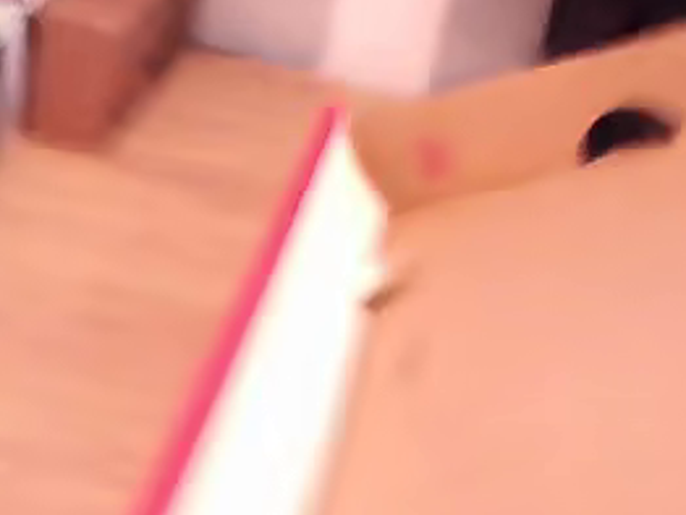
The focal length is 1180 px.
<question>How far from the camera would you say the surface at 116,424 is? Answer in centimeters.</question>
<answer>It's about 35.5 cm away.</answer>
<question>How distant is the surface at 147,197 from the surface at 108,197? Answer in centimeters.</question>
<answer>The distance is about 1.5 cm.</answer>
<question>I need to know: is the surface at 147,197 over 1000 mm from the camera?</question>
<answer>no</answer>
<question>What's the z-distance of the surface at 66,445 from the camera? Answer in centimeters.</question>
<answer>Approximately 34.3 cm.</answer>
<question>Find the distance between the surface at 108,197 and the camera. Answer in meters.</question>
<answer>Roughly 0.475 m from the viewpoint.</answer>
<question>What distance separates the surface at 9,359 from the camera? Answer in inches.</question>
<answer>I'd say 14.7 in.</answer>
